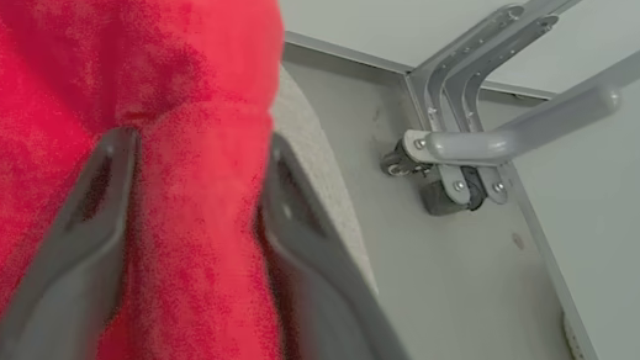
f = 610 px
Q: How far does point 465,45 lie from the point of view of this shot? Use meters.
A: 0.855
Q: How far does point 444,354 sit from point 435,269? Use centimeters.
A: 11.0
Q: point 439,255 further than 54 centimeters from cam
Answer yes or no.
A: Yes.
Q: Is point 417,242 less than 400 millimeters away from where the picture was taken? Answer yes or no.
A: No.
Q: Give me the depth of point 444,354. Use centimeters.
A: 82.1
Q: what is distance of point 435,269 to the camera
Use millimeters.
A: 872
